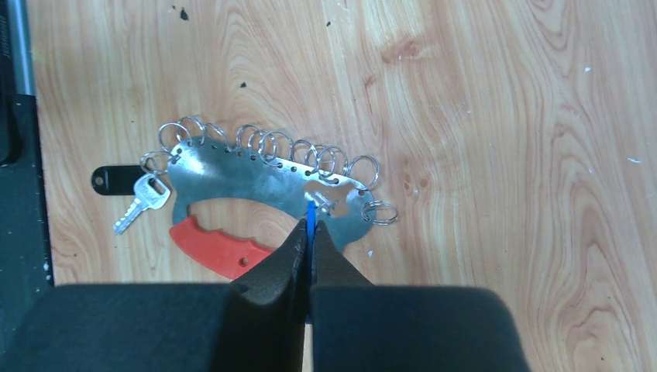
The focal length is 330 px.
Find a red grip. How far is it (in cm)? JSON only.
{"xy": [228, 255], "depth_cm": 22.8}
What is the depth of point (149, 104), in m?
0.248
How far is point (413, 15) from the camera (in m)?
0.229
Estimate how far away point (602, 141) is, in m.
0.209
